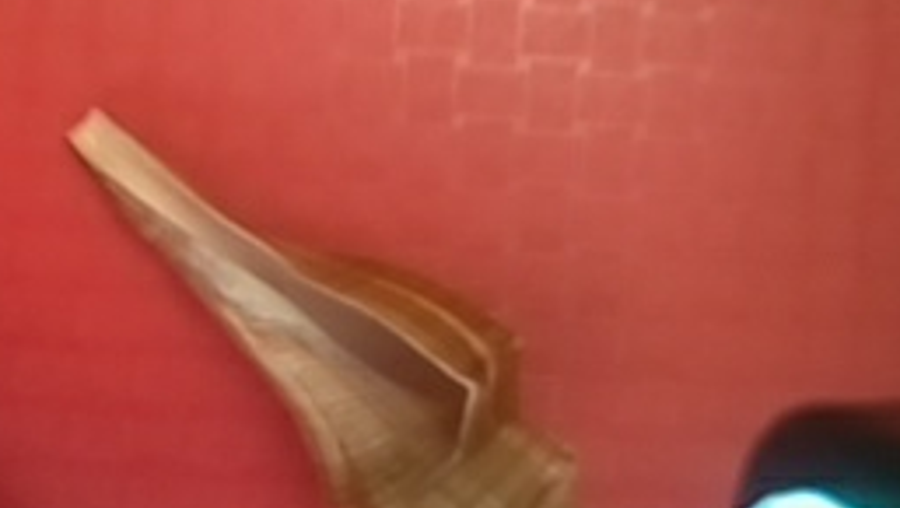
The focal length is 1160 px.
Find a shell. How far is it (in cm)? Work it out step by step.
Position in the image: (348, 383)
Opposite edges: (288, 409), (445, 297)
Size in the image = √((445 - 288)² + (409 - 297)²) = 193 px
Real size ≈ 2.4 cm
Distance = focal length × real size / size in the image = 1160 × 2.4 / 193 = 14.4 cm
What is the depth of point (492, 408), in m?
0.132
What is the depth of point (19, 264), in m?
0.158
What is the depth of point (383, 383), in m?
0.136
